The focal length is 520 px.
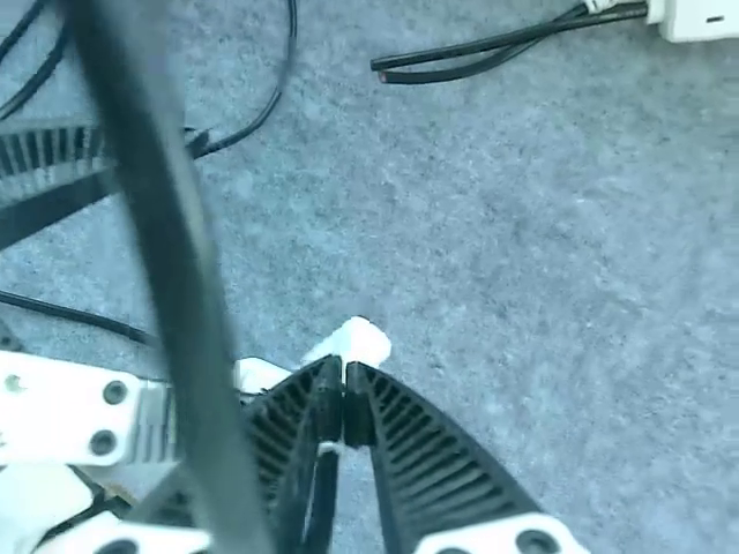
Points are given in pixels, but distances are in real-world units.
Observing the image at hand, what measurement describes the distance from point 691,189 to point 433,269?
12.2cm

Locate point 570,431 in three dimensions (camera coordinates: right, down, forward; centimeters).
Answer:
(8.3, 6.7, 23.0)

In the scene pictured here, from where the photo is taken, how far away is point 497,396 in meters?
0.23

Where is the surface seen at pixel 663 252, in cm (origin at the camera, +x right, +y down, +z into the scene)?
(12.7, -1.2, 23.6)

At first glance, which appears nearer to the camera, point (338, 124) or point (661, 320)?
point (661, 320)

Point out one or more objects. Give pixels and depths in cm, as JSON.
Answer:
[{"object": "white two-prong plug", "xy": [357, 343], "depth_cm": 12.6}]

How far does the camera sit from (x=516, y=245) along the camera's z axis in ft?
0.79

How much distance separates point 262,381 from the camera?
0.743ft

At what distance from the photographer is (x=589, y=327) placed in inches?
9.21

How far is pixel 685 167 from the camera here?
9.43 inches

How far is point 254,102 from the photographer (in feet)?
0.85

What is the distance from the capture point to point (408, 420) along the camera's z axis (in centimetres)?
10.5

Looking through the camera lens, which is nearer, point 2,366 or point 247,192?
point 2,366

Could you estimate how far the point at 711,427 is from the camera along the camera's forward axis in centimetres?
22.6

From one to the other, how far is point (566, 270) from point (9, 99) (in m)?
0.29

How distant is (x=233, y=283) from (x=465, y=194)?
0.12 metres

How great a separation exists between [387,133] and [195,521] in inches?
8.14
